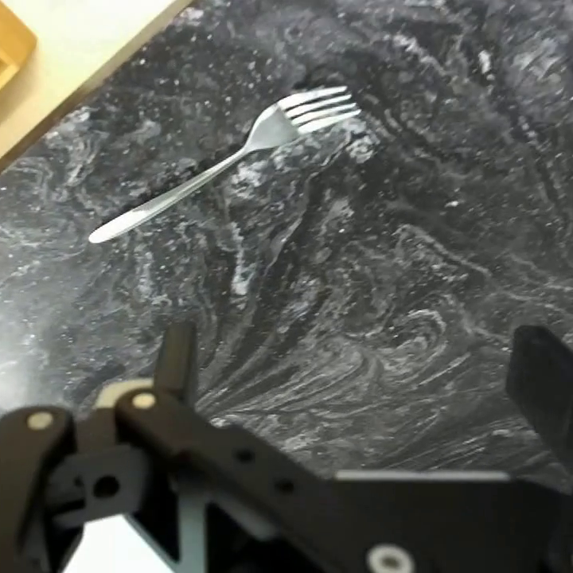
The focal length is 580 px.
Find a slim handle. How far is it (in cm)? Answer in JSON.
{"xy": [138, 216], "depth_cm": 38.8}
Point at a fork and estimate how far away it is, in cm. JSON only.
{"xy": [311, 110], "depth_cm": 34.7}
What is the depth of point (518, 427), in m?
0.591
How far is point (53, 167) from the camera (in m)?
0.365
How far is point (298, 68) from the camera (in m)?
0.334
